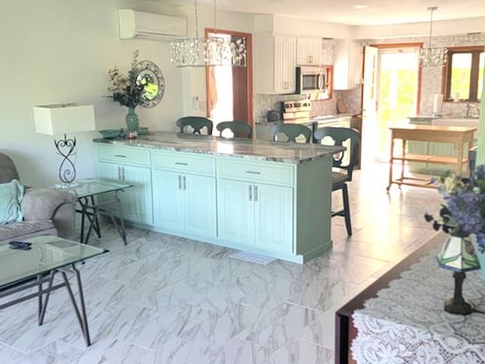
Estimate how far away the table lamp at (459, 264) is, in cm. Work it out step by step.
Endpoints: (454, 235), (466, 315)
True span ≈ 27.6 cm
Apparent span = √((466 − 454)² + (315 − 235)²) = 81 px
Focal length ≈ 520 px
Depth = focal length × true span / apparent span = 520 × 27.6 / 81 = 177.2 cm
